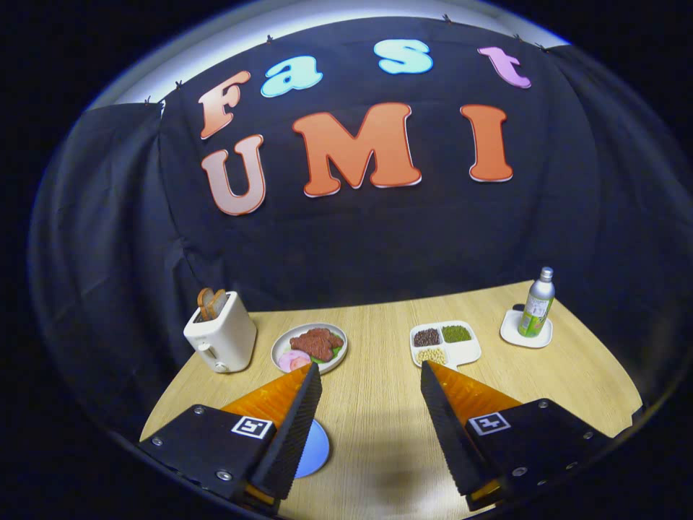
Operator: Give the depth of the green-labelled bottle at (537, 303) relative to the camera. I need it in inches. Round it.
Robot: 15 inches
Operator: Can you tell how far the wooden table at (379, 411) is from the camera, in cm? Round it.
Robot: 35 centimetres
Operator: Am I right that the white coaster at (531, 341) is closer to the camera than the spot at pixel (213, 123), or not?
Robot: yes
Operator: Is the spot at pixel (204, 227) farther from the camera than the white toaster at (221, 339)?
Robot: yes
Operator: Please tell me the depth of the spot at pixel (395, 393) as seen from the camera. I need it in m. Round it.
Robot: 0.39 metres
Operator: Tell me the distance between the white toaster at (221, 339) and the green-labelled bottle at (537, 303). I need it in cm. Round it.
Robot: 72 centimetres
